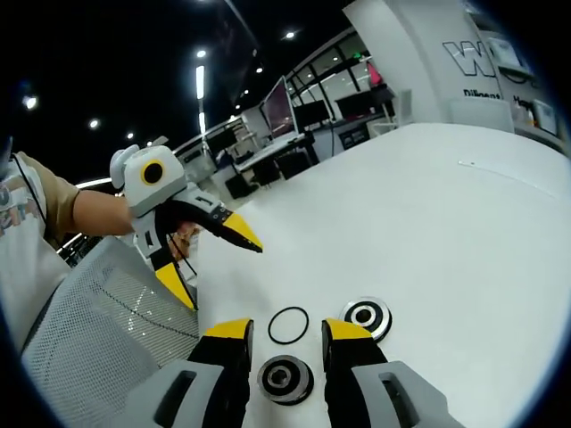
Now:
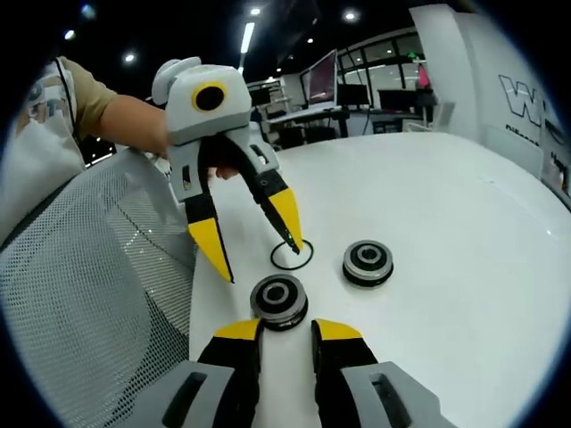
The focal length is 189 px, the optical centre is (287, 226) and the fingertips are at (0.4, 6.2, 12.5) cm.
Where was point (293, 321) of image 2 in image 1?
[300, 397]
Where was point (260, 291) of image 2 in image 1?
[264, 375]
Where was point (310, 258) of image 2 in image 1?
[306, 327]
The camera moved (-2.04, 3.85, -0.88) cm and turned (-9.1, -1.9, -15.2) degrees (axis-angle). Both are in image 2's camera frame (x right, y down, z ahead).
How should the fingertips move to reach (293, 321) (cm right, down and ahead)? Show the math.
In image 1: (300, 397)
Lens distortion: too large to triangulate
Depth ≈ 11.9 cm
Right of the camera ≈ 0.4 cm
Down from the camera ≈ 6.6 cm
Offset = (right, down, depth) - fingertips = (0.4, 6.6, 11.9) - (0.4, 6.2, 12.5) = (0.0, 0.4, -0.6) cm
Between the fingers? yes
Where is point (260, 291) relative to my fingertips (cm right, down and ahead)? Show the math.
In image 1: (264, 375)
Lens distortion: too large to triangulate
Depth ≈ 13.6 cm
Right of the camera ≈ -2.1 cm
Down from the camera ≈ 4.9 cm
Offset = (right, down, depth) - fingertips = (-2.1, 4.9, 13.6) - (0.4, 6.2, 12.5) = (-2.5, -1.3, 1.1) cm
Between the fingers? maybe
